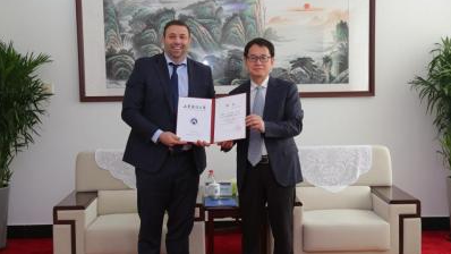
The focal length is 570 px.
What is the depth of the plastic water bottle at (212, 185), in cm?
414.8
